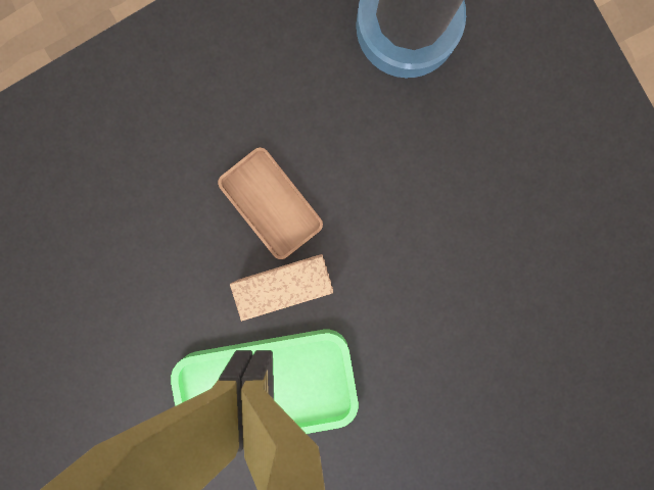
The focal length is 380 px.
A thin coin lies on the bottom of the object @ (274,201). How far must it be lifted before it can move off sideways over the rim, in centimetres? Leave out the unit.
0.8
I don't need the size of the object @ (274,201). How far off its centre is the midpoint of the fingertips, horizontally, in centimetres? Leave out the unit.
8.6
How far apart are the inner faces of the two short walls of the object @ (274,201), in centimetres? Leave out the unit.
8.4
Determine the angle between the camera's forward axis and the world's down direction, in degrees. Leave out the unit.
1
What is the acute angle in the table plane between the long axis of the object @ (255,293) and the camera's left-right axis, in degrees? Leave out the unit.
17
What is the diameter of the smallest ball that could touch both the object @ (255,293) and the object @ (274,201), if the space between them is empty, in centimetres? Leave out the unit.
0.6
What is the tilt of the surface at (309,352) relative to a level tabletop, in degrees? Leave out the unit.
0
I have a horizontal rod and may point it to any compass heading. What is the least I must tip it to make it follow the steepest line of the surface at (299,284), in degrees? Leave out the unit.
0
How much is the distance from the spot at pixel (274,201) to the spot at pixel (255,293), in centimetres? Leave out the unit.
8.3
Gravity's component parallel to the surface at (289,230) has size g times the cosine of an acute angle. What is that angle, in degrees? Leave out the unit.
90
